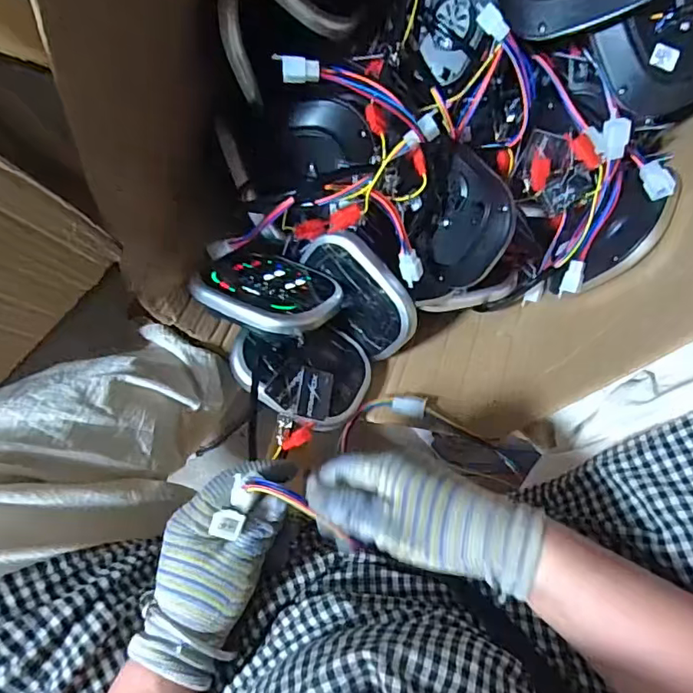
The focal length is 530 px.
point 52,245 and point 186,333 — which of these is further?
point 186,333

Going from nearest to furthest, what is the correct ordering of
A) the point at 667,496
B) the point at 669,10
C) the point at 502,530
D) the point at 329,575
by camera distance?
the point at 502,530 < the point at 667,496 < the point at 329,575 < the point at 669,10

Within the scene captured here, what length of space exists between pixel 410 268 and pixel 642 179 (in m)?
0.217

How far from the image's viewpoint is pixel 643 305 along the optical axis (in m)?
0.432

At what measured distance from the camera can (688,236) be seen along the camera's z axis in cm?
43.0

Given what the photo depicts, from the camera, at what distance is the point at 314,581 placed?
37.6cm

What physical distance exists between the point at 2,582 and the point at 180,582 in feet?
0.363

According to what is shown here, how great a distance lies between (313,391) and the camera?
0.537m

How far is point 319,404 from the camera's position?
535mm

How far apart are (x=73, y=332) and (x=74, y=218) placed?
0.293 metres

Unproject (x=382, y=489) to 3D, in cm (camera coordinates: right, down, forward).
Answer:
(2.2, 8.7, 31.6)

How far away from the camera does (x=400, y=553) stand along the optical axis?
0.297 metres

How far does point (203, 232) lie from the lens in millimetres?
544

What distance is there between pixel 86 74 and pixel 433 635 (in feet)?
1.537

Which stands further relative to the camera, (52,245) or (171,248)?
(171,248)

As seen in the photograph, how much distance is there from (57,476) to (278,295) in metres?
0.242

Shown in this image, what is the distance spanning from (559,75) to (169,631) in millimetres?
573

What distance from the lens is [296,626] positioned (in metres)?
0.339

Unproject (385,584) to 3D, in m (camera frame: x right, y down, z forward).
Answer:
(0.029, 0.173, 0.371)

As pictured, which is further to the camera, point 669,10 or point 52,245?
point 669,10

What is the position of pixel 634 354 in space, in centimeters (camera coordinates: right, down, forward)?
(23.0, 0.7, 41.3)

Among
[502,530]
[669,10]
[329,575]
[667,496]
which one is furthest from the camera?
[669,10]

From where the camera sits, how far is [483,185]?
50.2 cm
